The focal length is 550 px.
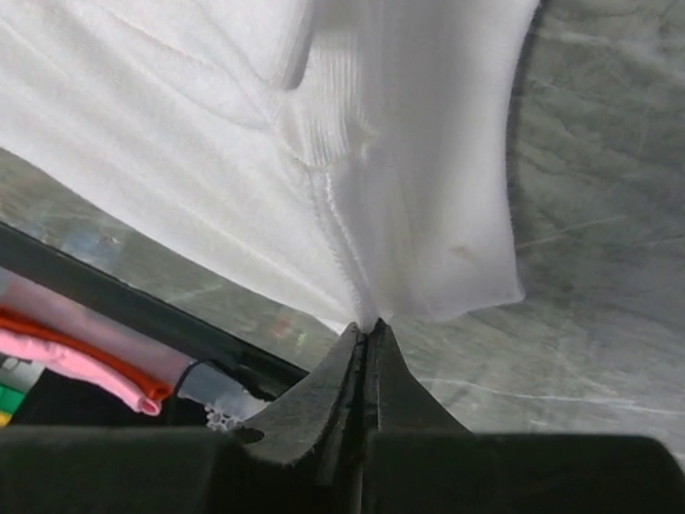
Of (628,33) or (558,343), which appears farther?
(558,343)

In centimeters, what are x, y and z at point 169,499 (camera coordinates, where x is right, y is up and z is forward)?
(-1.0, -1.4, 3.2)

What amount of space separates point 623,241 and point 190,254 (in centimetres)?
15.1

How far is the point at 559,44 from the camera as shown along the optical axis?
7.5 cm

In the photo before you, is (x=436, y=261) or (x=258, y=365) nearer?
(x=436, y=261)

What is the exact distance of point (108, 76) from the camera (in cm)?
13.8

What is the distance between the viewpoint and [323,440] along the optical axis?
73 mm

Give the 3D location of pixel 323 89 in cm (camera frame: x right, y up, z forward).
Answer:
(-0.3, 3.2, 10.4)

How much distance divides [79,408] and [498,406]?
88.9 centimetres

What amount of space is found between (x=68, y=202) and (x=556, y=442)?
0.244 metres

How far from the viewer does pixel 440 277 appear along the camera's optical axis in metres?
0.138

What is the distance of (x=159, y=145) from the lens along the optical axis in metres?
0.156

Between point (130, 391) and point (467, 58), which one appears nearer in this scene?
point (467, 58)

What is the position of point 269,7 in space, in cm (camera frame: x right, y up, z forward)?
(-1.2, 4.2, 9.3)

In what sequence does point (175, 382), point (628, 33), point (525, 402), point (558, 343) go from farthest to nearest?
point (175, 382) → point (525, 402) → point (558, 343) → point (628, 33)

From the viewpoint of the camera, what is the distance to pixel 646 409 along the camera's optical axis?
169 millimetres

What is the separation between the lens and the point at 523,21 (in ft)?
0.242

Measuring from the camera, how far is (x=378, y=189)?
120mm

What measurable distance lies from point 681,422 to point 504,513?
175 mm

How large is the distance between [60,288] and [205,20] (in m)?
0.357

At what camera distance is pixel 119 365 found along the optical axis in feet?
2.349

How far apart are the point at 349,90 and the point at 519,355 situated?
11.3 centimetres

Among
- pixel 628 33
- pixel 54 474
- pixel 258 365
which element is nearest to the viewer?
pixel 54 474
